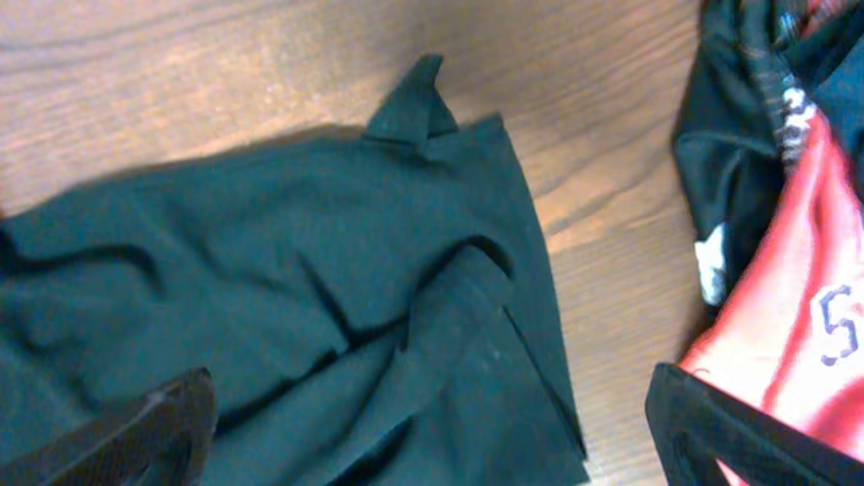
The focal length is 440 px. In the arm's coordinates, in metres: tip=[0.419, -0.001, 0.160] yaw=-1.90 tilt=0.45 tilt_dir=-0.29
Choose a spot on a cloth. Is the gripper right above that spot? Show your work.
Cloth: pixel (321, 267)
Going straight down, the gripper lands at: (433, 314)
Offset right in the picture ≈ -0.068 m
Offset up in the picture ≈ 0.023 m
Picture right, in the arm's axes = (cos(yaw), sin(yaw)) = (cos(-1.90), sin(-1.90)) = (-0.323, -0.946)
Picture up, in the arm's axes = (-sin(yaw), cos(yaw)) = (0.946, -0.323)
Move = offset right × picture right + offset up × picture up = -0.068 × (-0.323, -0.946) + 0.023 × (0.946, -0.323) = (0.044, 0.057) m
Target = tip + move = (0.419, -0.001) + (0.044, 0.057) = (0.463, 0.056) m
Length of the move = √(0.044² + 0.057²) = 0.072 m
Lined up (within 0.02 m)? 0.072 ≥ 0.02, so no
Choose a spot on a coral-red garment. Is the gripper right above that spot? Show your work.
Coral-red garment: pixel (778, 355)
Going straight down, the gripper lands at: (433, 314)
Offset right in the picture ≈ 0.196 m
Offset up in the picture ≈ -0.025 m
Picture right, in the arm's axes = (cos(yaw), sin(yaw)) = (cos(-1.90), sin(-1.90)) = (-0.323, -0.946)
Picture up, in the arm's axes = (-sin(yaw), cos(yaw)) = (0.946, -0.323)
Move = offset right × picture right + offset up × picture up = 0.196 × (-0.323, -0.946) + (-0.025) × (0.946, -0.323) = (-0.087, -0.177) m
Target = tip + move = (0.419, -0.001) + (-0.087, -0.177) = (0.332, -0.178) m
Length of the move = √((-0.087)² + (-0.177)²) = 0.197 m
Lined up (within 0.02 m)? 0.197 ≥ 0.02, so no
